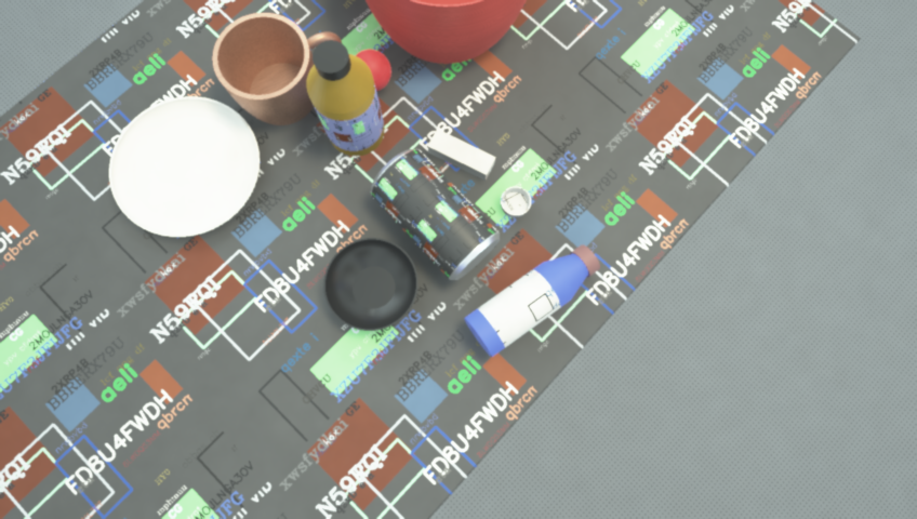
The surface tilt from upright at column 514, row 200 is 90°.
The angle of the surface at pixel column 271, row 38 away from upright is 4°.
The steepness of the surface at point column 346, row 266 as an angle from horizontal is 35°.
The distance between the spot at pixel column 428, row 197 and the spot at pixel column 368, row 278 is 4 inches.
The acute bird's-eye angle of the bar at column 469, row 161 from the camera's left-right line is 27°.
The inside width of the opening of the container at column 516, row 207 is 1 inch.
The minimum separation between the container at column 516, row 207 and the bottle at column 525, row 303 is 2 inches.
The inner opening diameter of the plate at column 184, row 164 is 6 inches.
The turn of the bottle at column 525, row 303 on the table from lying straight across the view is 35°.
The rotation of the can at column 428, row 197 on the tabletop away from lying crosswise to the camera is 47°.
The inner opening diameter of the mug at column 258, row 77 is 3 inches.
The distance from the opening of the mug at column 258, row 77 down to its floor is 3 inches.
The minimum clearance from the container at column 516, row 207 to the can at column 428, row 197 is 1 inch.
